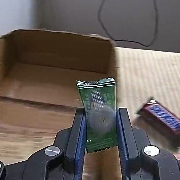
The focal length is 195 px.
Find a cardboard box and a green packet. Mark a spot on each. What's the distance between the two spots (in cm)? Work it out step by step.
Cardboard box: pixel (29, 94), depth ≈ 24.9 cm
Green packet: pixel (98, 116), depth ≈ 11.6 cm
Offset across the image ≈ 9.5 cm
Depth offset = 24.9 - 11.6 = 13.3 cm
Distance = √(offset across the image² + depth offset²) = √(9.5² + 13.3²) = 16.3 cm
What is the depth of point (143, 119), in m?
0.247
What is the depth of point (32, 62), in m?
0.298
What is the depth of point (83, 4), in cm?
60.9
